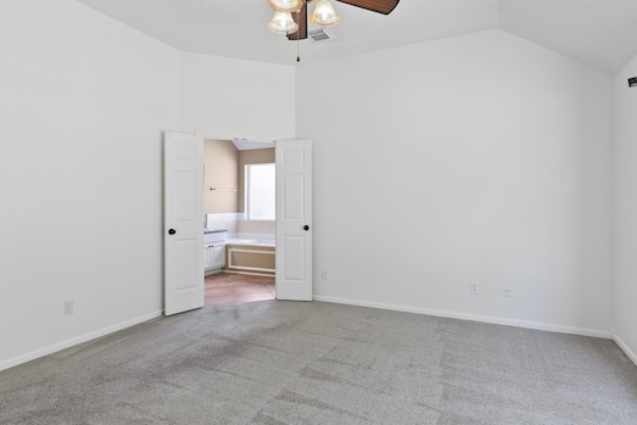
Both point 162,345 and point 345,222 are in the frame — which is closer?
point 162,345

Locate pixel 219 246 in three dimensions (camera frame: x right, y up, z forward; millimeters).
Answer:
(-1728, -594, 6435)

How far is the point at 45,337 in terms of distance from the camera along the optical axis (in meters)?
3.08

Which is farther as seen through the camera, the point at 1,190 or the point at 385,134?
the point at 385,134

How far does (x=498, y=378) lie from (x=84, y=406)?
8.92 ft

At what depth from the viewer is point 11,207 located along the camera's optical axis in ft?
9.36

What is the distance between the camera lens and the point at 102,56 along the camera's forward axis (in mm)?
3465

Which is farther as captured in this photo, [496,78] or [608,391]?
[496,78]

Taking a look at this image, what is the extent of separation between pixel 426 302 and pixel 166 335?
2700 millimetres

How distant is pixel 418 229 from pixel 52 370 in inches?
137

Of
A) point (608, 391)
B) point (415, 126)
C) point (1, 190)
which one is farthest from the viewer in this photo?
point (415, 126)

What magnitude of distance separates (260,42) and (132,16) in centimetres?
125

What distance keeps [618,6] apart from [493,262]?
2344 millimetres

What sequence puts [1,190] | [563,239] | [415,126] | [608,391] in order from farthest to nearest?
[415,126] > [563,239] > [1,190] > [608,391]

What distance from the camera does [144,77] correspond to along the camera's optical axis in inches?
153

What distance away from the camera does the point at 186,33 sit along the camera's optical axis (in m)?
3.81

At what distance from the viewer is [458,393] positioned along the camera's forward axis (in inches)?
92.8

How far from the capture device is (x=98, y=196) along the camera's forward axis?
137 inches

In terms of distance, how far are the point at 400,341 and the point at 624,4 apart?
9.80 ft

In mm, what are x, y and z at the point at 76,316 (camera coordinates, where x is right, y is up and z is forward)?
(-2148, -916, 3309)

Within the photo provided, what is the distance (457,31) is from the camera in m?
3.67

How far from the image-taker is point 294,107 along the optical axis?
15.5 feet

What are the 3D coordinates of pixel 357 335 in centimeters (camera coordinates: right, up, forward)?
(37, -115, 341)
